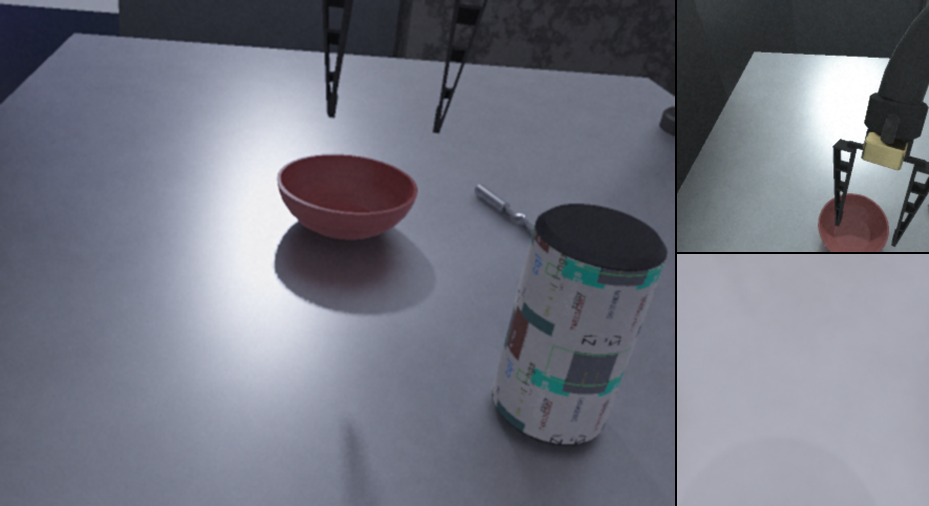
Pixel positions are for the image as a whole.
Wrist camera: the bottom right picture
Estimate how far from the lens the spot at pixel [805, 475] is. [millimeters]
Around 255 mm

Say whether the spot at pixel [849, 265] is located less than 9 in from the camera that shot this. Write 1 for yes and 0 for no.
0

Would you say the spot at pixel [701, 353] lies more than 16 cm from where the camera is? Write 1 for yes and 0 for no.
1

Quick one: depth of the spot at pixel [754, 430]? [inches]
Around 10.6 in

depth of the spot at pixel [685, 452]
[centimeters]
Around 25.6 cm

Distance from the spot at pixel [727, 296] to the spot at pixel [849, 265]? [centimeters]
Around 10.6 cm

